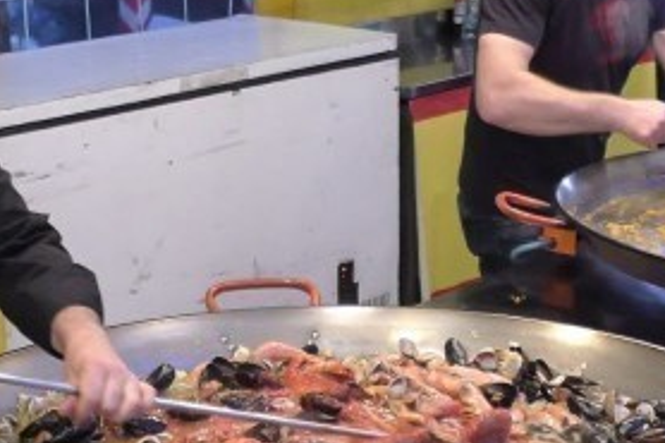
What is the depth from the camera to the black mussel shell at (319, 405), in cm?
204.9
